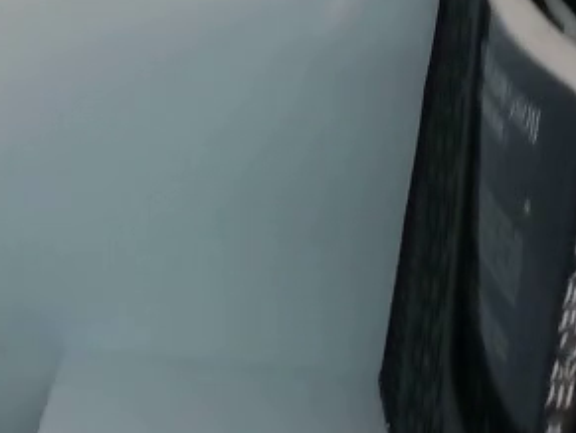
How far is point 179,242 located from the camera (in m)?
0.633

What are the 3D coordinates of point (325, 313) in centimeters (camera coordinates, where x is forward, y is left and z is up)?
(65.4, -2.0, -5.3)

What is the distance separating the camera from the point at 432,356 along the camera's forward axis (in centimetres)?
55.0

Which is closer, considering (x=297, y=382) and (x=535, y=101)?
(x=535, y=101)

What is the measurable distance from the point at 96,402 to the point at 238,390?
3.12 inches

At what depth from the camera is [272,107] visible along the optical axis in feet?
1.984

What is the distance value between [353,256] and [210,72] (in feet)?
0.415

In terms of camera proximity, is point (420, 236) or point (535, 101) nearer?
point (535, 101)

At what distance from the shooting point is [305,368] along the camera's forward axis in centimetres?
66.9

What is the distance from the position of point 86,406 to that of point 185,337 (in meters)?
0.069

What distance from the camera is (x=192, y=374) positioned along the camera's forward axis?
0.661m

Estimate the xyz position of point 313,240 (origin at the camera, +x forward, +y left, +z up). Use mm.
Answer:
(636, -14, -13)

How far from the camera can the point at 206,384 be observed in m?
0.655

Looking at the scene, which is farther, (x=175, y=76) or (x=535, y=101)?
(x=175, y=76)

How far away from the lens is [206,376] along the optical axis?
0.663 m

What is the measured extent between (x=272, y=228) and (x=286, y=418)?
0.101 meters

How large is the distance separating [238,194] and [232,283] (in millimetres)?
52

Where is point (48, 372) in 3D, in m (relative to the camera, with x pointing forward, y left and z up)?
(0.664, 0.135, -0.089)

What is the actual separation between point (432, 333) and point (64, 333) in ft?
0.700

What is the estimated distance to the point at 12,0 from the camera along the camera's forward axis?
1.888 feet

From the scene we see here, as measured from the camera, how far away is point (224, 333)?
2.155 ft
